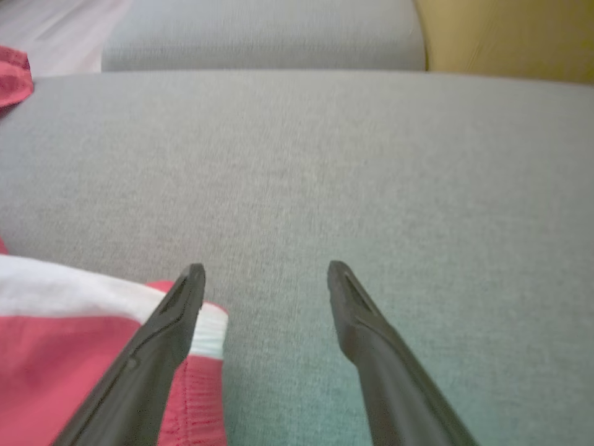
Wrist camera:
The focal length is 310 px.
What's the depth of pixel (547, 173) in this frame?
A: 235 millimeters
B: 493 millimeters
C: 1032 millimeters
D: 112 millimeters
A
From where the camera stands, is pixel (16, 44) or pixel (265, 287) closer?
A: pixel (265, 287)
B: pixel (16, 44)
A
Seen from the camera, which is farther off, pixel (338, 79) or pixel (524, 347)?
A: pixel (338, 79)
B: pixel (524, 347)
A
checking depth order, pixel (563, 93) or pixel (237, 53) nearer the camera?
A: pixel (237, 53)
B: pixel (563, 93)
B
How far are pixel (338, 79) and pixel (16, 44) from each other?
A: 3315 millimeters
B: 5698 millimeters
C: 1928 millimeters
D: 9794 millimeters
C
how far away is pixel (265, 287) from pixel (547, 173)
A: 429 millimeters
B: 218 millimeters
B
